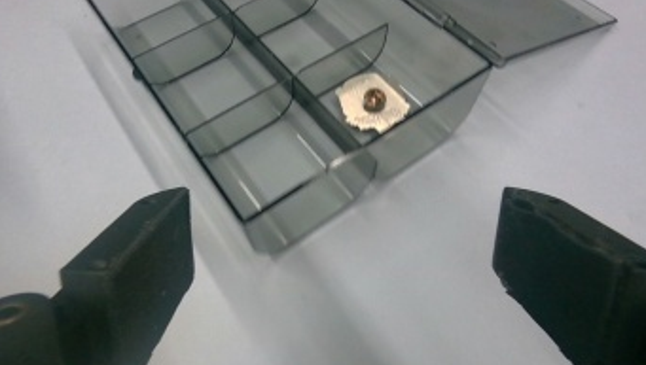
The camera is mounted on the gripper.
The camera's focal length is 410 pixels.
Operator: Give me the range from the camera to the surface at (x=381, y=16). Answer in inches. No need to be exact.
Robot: Maybe 9 in.
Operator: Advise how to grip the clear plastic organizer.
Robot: Grip it gently by its outer walls and keep it level so that nothing spills out.
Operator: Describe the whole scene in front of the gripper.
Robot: A transparent grey plastic box divided into compartments sits on a white surface. One compartment holds a small pale piece with jagged edges and a round brown centre. Two dark gripper fingers show at the lower left and right.
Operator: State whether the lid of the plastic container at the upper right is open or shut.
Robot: Open.
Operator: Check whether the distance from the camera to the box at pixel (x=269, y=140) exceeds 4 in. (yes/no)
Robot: Yes.
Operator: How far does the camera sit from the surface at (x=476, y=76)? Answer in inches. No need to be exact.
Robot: Somewhere near 7 in.
